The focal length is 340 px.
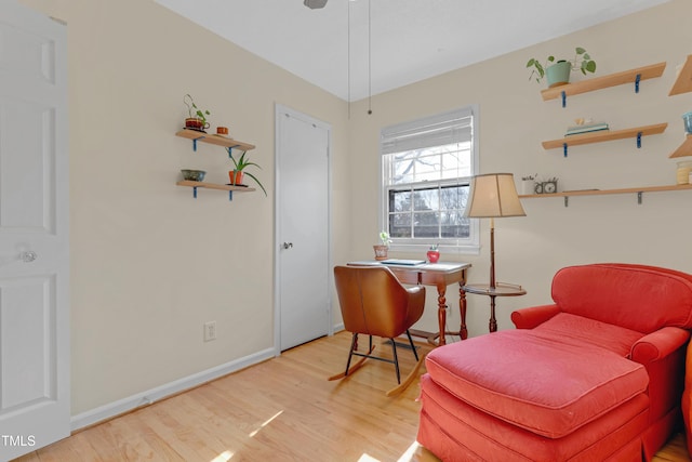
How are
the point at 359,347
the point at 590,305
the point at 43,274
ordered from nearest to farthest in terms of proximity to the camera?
the point at 43,274
the point at 590,305
the point at 359,347

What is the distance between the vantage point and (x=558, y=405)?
1.18 m

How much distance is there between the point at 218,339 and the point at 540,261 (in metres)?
2.51

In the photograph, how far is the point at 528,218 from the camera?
2.71m

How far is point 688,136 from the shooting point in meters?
1.63

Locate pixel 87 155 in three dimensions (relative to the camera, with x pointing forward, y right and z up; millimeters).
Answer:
(1888, -1428, 417)

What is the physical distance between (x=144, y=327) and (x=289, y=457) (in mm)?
1212

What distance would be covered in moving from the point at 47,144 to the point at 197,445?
1.67 m

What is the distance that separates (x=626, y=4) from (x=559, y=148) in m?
0.95

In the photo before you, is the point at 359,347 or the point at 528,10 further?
the point at 359,347

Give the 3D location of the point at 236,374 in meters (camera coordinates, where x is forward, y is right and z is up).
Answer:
(2.56, -0.82, -1.08)

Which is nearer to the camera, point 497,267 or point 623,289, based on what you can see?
point 623,289

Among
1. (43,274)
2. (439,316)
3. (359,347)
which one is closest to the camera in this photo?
(43,274)

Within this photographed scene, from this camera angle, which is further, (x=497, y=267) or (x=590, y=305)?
(x=497, y=267)

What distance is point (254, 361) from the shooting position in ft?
9.07

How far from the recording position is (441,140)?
317 cm

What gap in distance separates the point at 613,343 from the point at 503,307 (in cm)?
114

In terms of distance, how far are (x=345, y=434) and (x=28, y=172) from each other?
6.68 ft

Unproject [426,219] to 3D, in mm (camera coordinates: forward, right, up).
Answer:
(3340, 786, 116)

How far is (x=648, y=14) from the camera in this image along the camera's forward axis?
7.41 feet

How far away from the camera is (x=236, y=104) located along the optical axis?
8.75 feet

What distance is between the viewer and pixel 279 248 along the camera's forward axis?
3002 millimetres

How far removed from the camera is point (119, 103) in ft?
6.63
